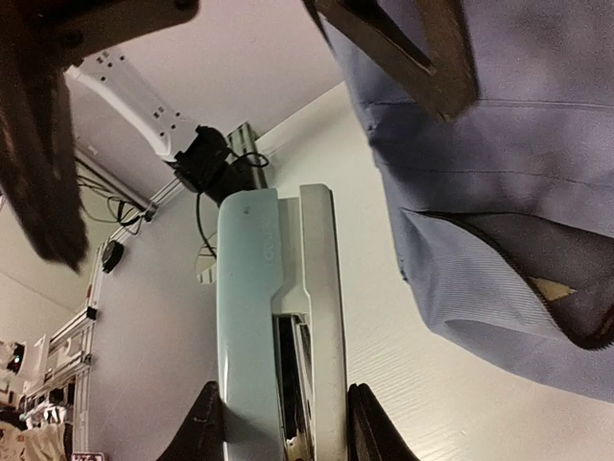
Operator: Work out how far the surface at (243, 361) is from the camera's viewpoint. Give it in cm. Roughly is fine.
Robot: around 8 cm
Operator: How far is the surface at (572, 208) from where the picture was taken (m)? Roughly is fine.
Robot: around 0.13 m
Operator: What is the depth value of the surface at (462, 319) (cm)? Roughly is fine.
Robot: around 16 cm
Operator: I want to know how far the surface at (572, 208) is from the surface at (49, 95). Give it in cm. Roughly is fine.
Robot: around 22 cm
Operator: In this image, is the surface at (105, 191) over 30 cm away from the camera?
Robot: yes
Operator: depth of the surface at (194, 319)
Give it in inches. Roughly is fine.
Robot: around 19 in
